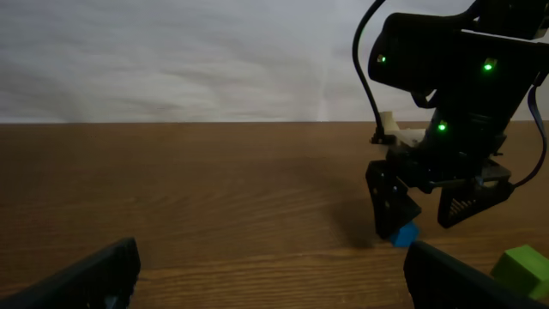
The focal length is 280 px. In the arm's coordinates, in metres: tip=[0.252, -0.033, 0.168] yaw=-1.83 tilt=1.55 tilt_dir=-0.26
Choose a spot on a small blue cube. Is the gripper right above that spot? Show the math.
Small blue cube: pixel (405, 236)
Where the gripper would land: below the picture
Offset right in the picture ≈ 0.165 m
Offset up in the picture ≈ 0.192 m
Picture right, in the arm's axes = (cos(yaw), sin(yaw)) = (cos(-1.83), sin(-1.83)) = (-0.256, -0.967)
Picture up, in the arm's axes = (-sin(yaw), cos(yaw)) = (0.967, -0.256)
Move = offset right · picture right + offset up · picture up = 0.165 · (-0.256, -0.967) + 0.192 · (0.967, -0.256) = (0.143, -0.209) m
Target = tip + move = (0.252, -0.033) + (0.143, -0.209) = (0.395, -0.242) m
Length of the move = √(0.143² + (-0.209)²) = 0.253 m
Lined up (within 0.02 m)? 0.253 ≥ 0.02, so no
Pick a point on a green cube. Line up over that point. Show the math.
Green cube: pixel (519, 273)
Where the gripper would land: below the picture
Offset right in the picture ≈ 0.199 m
Offset up in the picture ≈ 0.092 m
Picture right, in the arm's axes = (cos(yaw), sin(yaw)) = (cos(-1.83), sin(-1.83)) = (-0.256, -0.967)
Picture up, in the arm's axes = (-sin(yaw), cos(yaw)) = (0.967, -0.256)
Move = offset right · picture right + offset up · picture up = 0.199 · (-0.256, -0.967) + 0.092 · (0.967, -0.256) = (0.038, -0.216) m
Target = tip + move = (0.252, -0.033) + (0.038, -0.216) = (0.290, -0.249) m
Length of the move = √(0.038² + (-0.216)²) = 0.219 m
Lined up before the move (within 0.02 m)? 0.219 ≥ 0.02, so no
